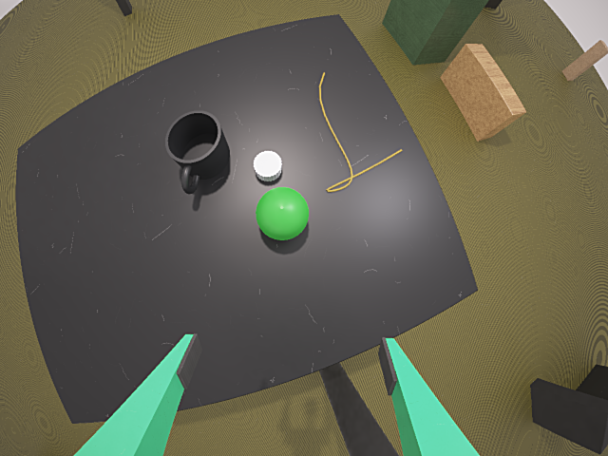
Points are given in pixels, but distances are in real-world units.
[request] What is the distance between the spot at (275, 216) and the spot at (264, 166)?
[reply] 9 cm.
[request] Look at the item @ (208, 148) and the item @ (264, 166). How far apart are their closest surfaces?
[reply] 4 cm.
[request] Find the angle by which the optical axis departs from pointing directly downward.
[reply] 10°.
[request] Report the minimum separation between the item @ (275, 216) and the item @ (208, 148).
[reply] 8 cm.
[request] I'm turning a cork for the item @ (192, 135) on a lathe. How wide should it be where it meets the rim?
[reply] 7 cm.
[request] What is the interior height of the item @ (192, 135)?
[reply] 6 cm.
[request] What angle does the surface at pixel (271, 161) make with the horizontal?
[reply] 0°.
